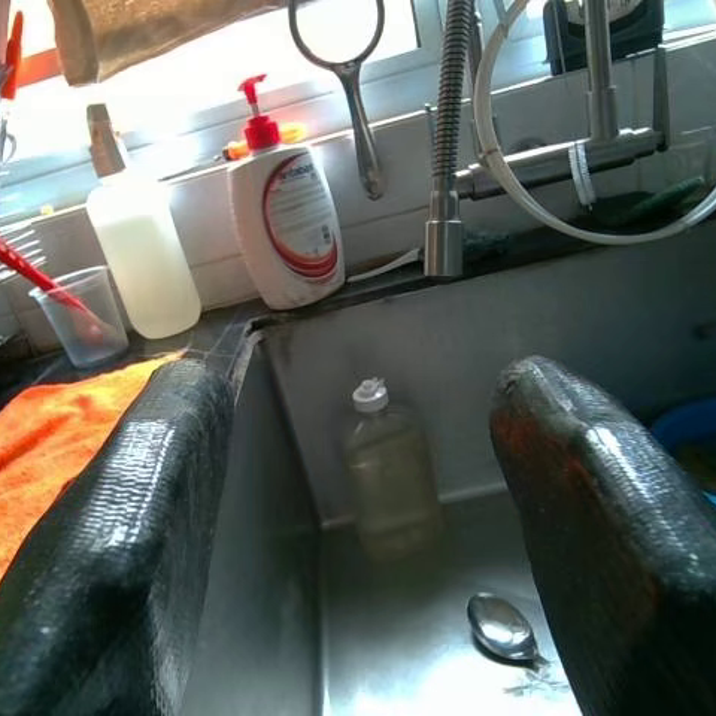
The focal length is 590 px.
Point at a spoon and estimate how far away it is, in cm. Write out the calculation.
Location: (503, 627)
Edge pixels: (482, 593), (519, 666)
Span in the image = sqrt((519 - 482)**2 + (666 - 593)**2) = 82 px
Real span ~ 6.0 cm
Depth = focal length * real span / span in the image = 590 * 6.0 / 82 = 43.2 cm
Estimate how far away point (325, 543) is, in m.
0.571
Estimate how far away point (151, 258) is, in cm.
53.2
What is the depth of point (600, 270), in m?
0.506
